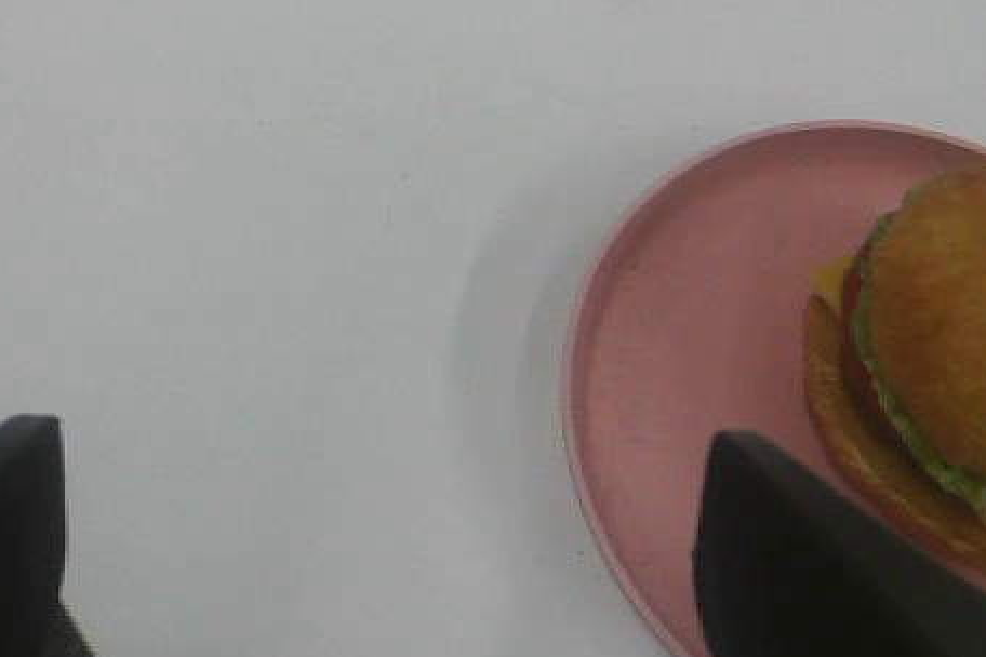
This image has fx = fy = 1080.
### Which way is the burger near column 969, row 357 from the fingertips, left or right, and how far? Roughly is fine. Use a full sentence.
The TCP must translate sideways to align with the burger near column 969, row 357, by 147 millimetres right.

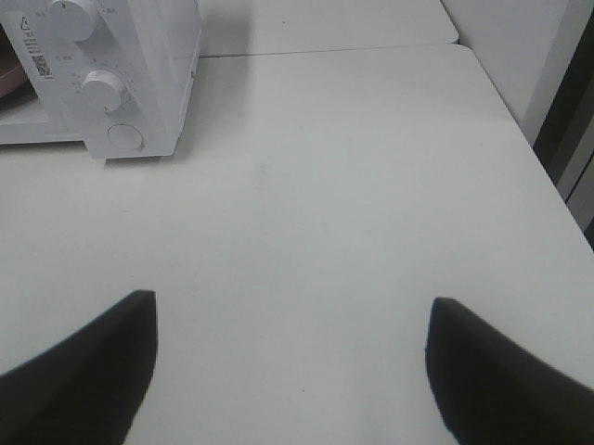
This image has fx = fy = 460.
### Which way is the microwave near column 139, row 65 from the fingertips, left or right, and how far? Roughly is fine. Use a full sentence.
The TCP must translate sideways to align with the microwave near column 139, row 65, by 142 millimetres left.

